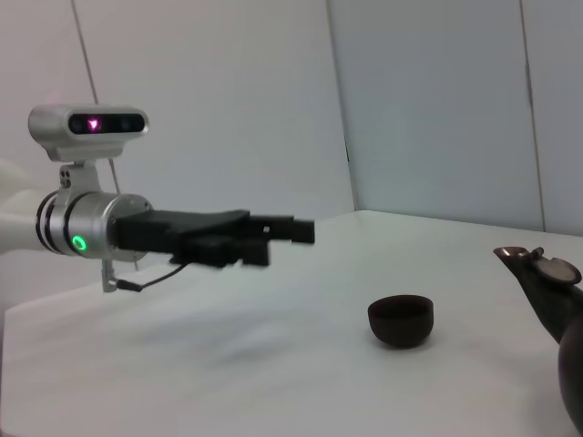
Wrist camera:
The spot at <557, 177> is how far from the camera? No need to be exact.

65 cm

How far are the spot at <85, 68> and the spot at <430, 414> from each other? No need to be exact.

63 cm

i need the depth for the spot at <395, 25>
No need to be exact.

81 cm

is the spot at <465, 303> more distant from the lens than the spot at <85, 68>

No

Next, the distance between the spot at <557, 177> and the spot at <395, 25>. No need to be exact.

33 cm

